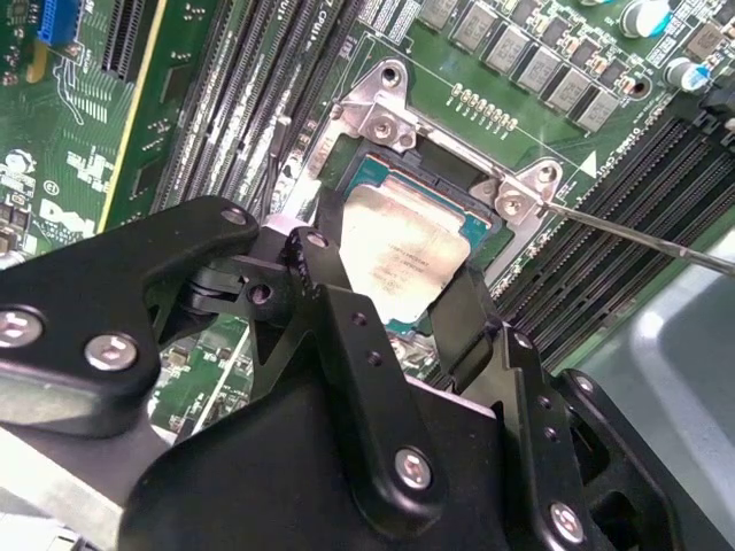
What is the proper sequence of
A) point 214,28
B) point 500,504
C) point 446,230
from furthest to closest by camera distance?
point 446,230, point 214,28, point 500,504

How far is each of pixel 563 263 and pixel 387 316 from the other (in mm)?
63

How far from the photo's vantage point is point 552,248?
154mm

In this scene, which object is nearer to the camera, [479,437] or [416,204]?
[479,437]

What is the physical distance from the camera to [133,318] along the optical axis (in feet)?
0.227

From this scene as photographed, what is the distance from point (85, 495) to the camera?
2.21 inches

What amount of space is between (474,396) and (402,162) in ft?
0.233

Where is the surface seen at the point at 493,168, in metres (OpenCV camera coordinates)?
(0.038, -0.031, 0.135)

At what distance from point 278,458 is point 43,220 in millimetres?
149

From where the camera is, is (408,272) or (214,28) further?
(408,272)

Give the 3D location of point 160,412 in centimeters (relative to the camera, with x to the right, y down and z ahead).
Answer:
(-9.7, 6.6, 21.2)

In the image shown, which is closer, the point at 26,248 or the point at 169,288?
the point at 169,288

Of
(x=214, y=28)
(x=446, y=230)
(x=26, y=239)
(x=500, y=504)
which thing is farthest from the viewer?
(x=26, y=239)

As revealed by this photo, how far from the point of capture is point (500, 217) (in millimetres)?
145

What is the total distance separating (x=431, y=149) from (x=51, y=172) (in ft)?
0.415

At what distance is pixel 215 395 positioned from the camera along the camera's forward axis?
20.3cm

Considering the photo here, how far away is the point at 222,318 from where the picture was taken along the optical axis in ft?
0.590

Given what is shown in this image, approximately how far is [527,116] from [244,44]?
0.274ft

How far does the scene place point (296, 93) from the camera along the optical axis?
0.132m

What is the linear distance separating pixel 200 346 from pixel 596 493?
0.151 meters

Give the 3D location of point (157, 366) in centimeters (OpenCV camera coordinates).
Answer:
(-3.0, 1.4, 6.5)

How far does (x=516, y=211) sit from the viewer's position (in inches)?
5.54

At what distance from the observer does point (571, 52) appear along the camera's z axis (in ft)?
0.401
